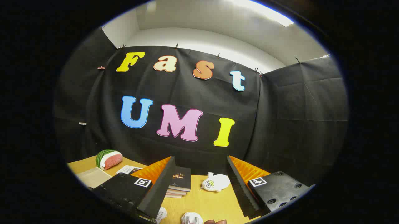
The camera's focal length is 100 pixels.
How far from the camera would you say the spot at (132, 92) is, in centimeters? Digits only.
77.8
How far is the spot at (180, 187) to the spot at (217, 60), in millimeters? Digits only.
1290
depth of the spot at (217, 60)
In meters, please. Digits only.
0.967
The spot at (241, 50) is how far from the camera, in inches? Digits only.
53.6
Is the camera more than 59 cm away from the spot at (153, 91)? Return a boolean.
true
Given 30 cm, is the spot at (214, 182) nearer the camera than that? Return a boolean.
false
